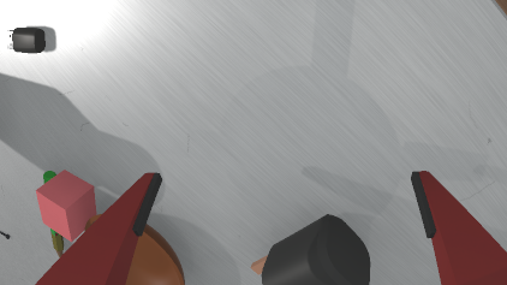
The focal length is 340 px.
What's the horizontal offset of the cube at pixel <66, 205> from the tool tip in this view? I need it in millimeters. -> 137 mm to the left
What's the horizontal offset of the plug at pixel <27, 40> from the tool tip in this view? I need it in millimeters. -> 157 mm to the left
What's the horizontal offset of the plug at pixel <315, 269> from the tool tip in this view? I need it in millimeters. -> 13 mm to the right
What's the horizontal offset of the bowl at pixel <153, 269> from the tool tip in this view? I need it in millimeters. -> 97 mm to the left
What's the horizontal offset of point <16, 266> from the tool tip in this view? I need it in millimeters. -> 358 mm to the left
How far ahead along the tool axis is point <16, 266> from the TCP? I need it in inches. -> 1.2 in
